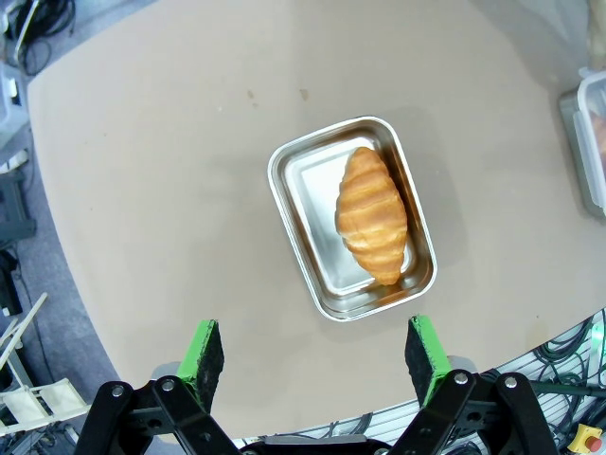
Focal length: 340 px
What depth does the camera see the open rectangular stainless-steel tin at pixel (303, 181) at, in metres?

0.250 metres

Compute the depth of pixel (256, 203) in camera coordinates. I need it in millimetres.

374 millimetres

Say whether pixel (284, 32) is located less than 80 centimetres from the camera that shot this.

yep

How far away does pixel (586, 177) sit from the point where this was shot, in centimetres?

32.5 centimetres

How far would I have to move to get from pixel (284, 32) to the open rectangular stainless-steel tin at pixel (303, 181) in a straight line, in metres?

0.204 metres

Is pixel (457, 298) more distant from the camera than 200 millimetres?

yep

